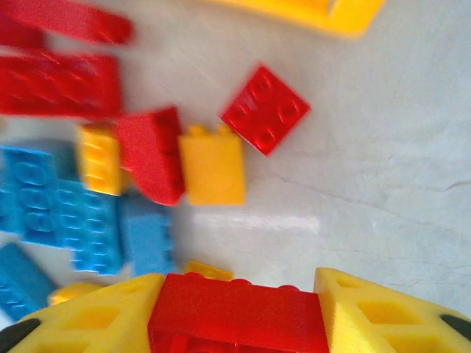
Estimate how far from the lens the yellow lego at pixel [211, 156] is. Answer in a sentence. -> The estimated depth of the yellow lego at pixel [211, 156] from the camera is 14.9 centimetres.
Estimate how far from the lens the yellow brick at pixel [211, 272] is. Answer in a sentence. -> The estimated depth of the yellow brick at pixel [211, 272] from the camera is 19.0 centimetres.
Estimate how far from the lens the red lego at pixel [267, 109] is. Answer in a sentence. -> The estimated depth of the red lego at pixel [267, 109] from the camera is 13.0 centimetres.
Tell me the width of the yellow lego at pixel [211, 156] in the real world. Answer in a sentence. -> The yellow lego at pixel [211, 156] measures 3.2 centimetres across.
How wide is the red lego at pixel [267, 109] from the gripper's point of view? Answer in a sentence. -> The red lego at pixel [267, 109] is approximately 2.8 centimetres in width.
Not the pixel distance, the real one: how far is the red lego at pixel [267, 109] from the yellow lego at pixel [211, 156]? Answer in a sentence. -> The 3D distance between the red lego at pixel [267, 109] and the yellow lego at pixel [211, 156] comes to 3.8 centimetres.
